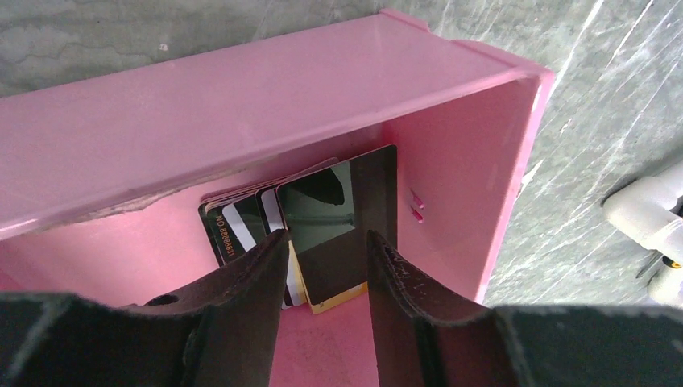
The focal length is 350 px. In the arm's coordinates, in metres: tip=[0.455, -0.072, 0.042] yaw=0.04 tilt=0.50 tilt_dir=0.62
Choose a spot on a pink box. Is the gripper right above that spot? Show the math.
Pink box: pixel (188, 126)
Going straight down, the gripper lands at: (313, 215)
Error right in the image ≈ -0.041 m
Error up in the image ≈ 0.070 m
Image right, in the arm's axes = (cos(yaw), sin(yaw)) = (cos(0.04), sin(0.04)) = (0.999, 0.040)
Image up, in the arm's axes = (-sin(yaw), cos(yaw)) = (-0.040, 0.999)
Move = error right * image right + error up * image up = -0.041 * (0.999, 0.040) + 0.070 * (-0.040, 0.999) = (-0.044, 0.068) m
Goal = tip + move = (0.455, -0.072) + (-0.044, 0.068) = (0.411, -0.004) m
Length of the move = sqrt((-0.044)^2 + 0.068^2) = 0.081 m
Lined up (within 0.02 m)? 0.081 >= 0.02, so no
